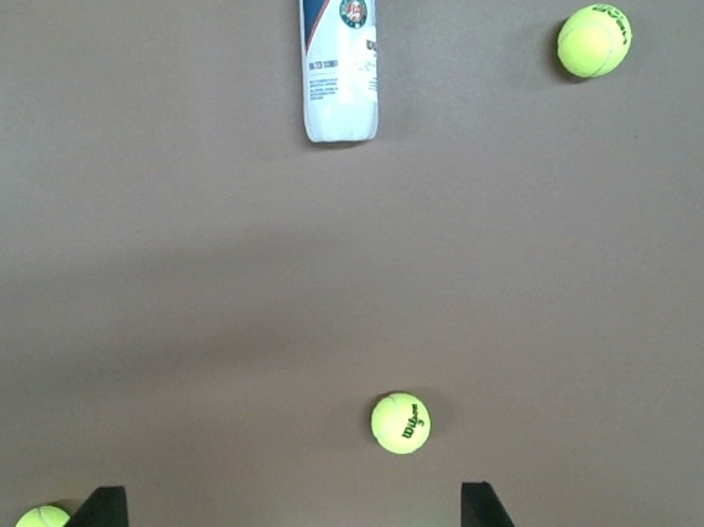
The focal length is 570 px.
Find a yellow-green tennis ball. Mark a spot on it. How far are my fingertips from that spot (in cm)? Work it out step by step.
Where the fingertips would meet: at (295, 492), depth ≈ 16.4 cm
Yellow-green tennis ball: at (594, 41), depth ≈ 53.5 cm
Forward = object depth - fingertip depth = 53.5 - 16.4 = 37.1 cm
Right of the fingertips ≈ 26.0 cm
Down from the fingertips ≈ -29.3 cm
Total distance = √(forward² + right² + down²) = √(37.1² + 26.0² + (-29.3)²) = 54.0 cm
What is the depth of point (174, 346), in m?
0.662
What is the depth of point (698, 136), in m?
0.609
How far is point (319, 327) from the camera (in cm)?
65.9
